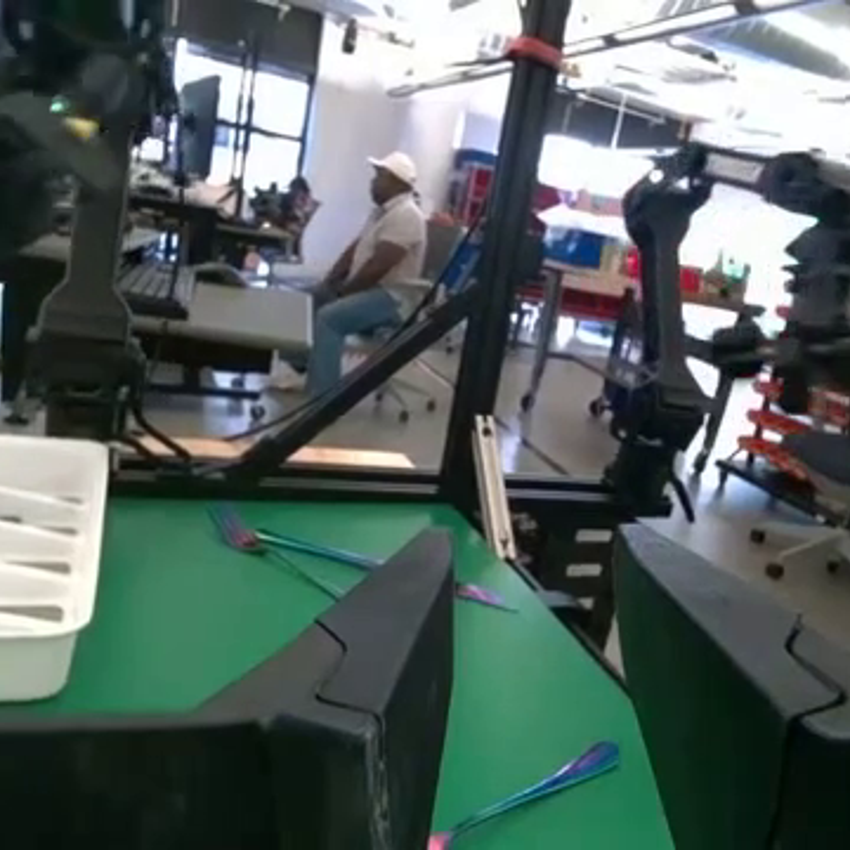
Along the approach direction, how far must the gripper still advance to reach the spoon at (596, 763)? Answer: 250mm more.
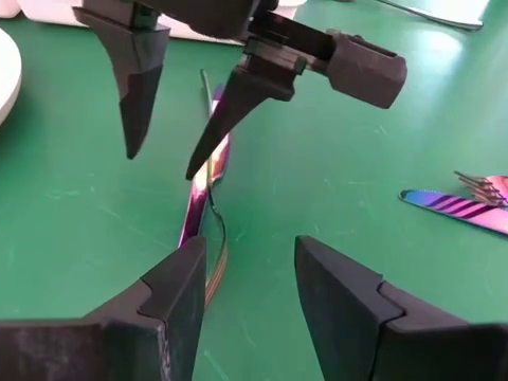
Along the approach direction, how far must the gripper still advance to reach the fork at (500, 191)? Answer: 115mm more.
